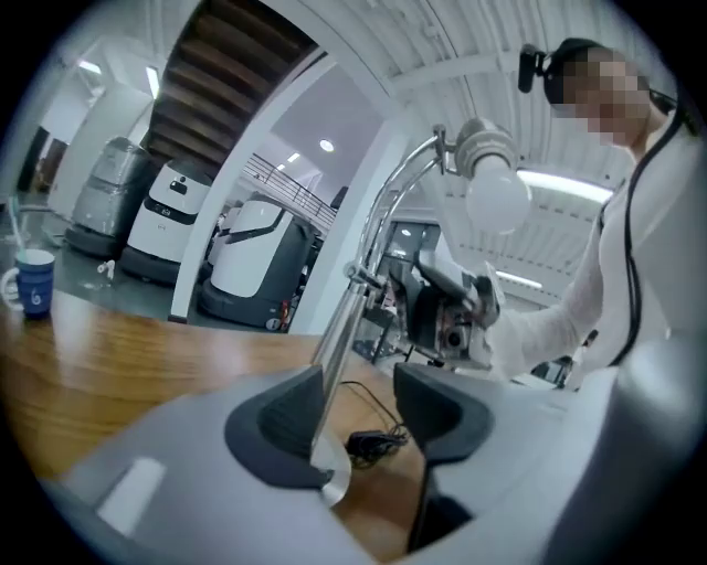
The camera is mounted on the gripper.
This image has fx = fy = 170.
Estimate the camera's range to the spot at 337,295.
117.8 cm
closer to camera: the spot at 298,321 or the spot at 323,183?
the spot at 298,321
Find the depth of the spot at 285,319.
133.3 cm
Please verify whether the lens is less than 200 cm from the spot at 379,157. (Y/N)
Y
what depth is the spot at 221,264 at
102.2 cm
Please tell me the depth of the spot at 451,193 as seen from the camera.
209.3 cm
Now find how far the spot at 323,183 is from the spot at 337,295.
654.2 cm
